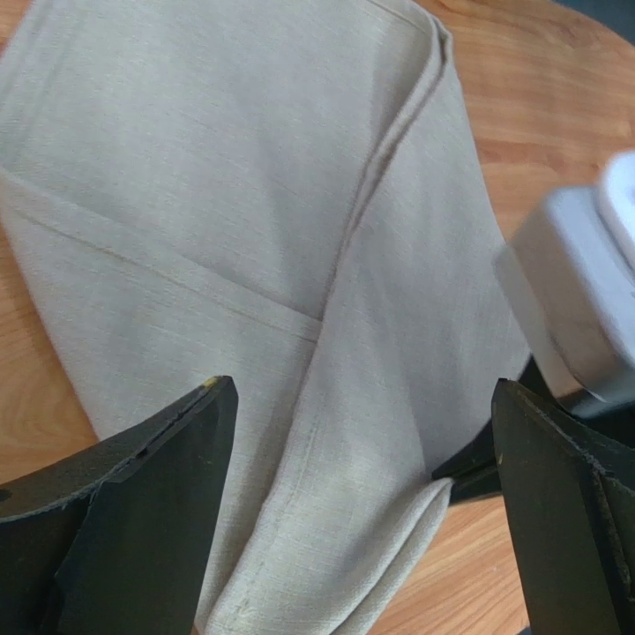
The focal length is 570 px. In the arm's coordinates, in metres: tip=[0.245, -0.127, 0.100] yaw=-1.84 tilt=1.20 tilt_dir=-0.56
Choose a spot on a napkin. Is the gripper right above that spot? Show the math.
Napkin: at (230, 199)
Where the gripper would land: (228, 412)
Error right in the image: about -0.006 m
Error up in the image: about 0.085 m
Image right, in the arm's axes = (cos(yaw), sin(yaw)) = (cos(-1.84), sin(-1.84)) = (-0.266, -0.964)
Image up, in the arm's axes = (-sin(yaw), cos(yaw)) = (0.964, -0.266)
Move = error right * image right + error up * image up = -0.006 * (-0.266, -0.964) + 0.085 * (0.964, -0.266) = (0.084, -0.017) m
New position = tip + move = (0.245, -0.127) + (0.084, -0.017) = (0.329, -0.144) m
Length of the move = sqrt(0.084^2 + (-0.017)^2) = 0.086 m
Lined up (within 0.02 m)? 0.086 >= 0.02, so no
